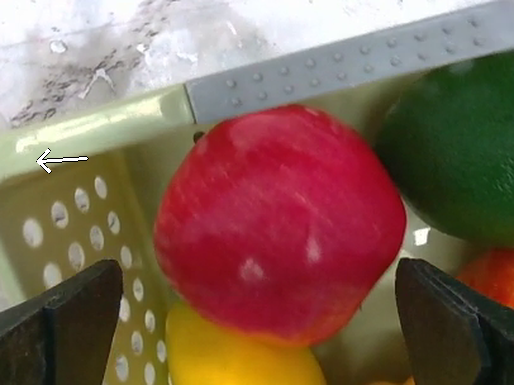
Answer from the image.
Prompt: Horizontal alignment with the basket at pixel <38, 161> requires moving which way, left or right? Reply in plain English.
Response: Pretty sure it's left.

